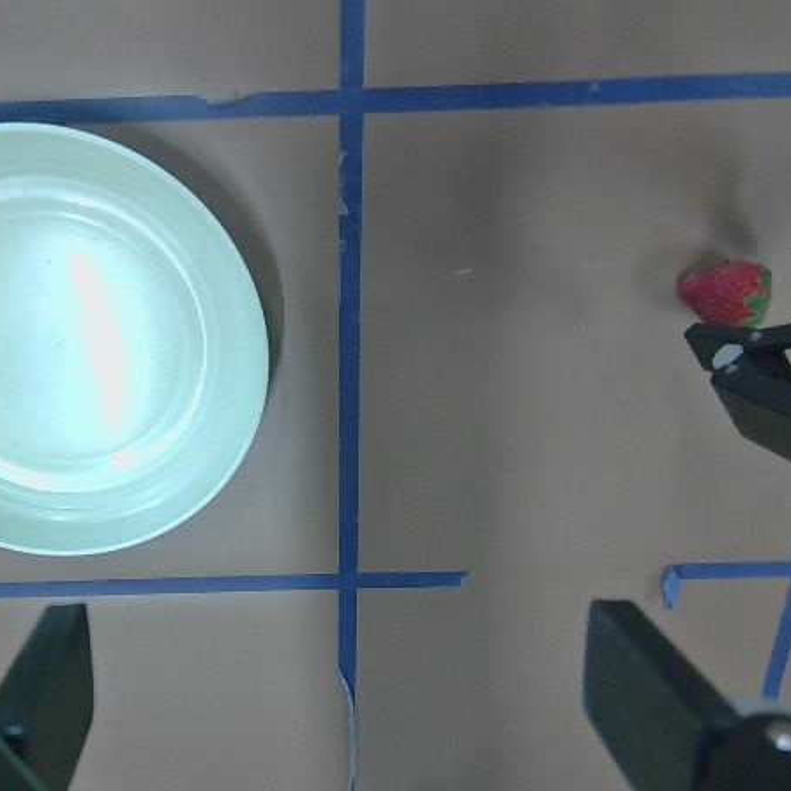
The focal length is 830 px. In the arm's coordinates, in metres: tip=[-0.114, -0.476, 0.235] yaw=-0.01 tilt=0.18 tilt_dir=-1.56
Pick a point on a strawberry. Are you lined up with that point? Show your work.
Strawberry: at (731, 292)
Going straight down, the gripper lands at: (310, 313)
Offset right in the picture ≈ 0.176 m
Offset up in the picture ≈ 0.012 m
Picture right, in the arm's axes = (cos(yaw), sin(yaw)) = (cos(-0.01), sin(-0.01)) = (1.000, -0.010)
Picture up, in the arm's axes = (-sin(yaw), cos(yaw)) = (0.010, 1.000)
Move = offset right × picture right + offset up × picture up = 0.176 × (1.000, -0.010) + 0.012 × (0.010, 1.000) = (0.176, 0.010) m
Target = tip + move = (-0.114, -0.476) + (0.176, 0.010) = (0.062, -0.466) m
Length of the move = √(0.176² + 0.010²) = 0.176 m
Lined up (within 0.02 m)? 0.176 ≥ 0.02, so no
